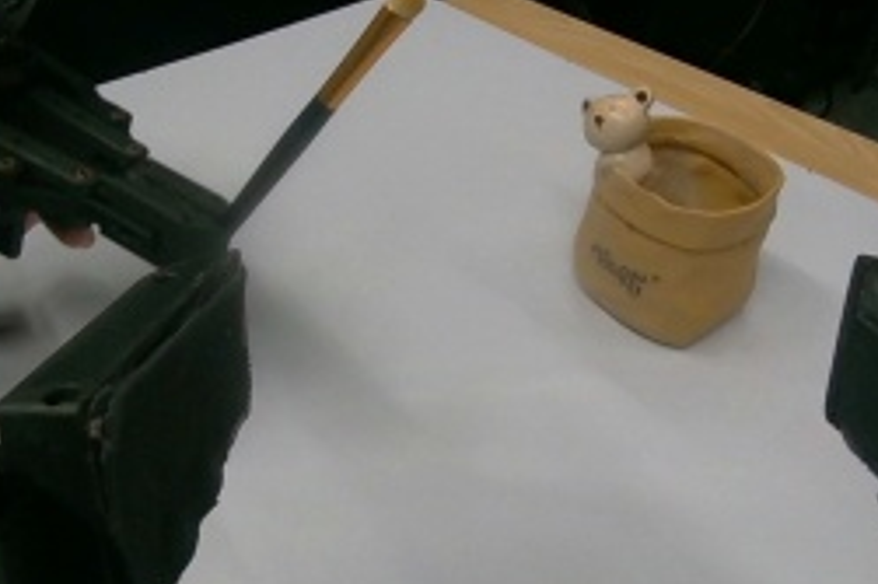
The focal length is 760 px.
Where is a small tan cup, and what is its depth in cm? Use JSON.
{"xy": [673, 229], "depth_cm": 30.4}
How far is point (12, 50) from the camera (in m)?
0.273
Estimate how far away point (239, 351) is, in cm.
8.9
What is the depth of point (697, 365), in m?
0.337
